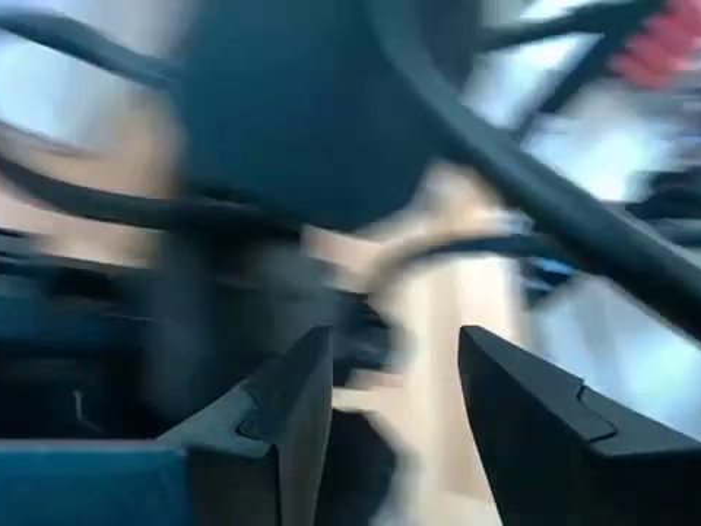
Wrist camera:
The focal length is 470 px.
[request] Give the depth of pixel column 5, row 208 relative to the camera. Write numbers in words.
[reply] Twenty-seven centimetres.
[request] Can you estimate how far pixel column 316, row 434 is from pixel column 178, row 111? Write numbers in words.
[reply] Seven centimetres.
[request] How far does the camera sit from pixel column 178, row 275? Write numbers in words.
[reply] Twelve centimetres.
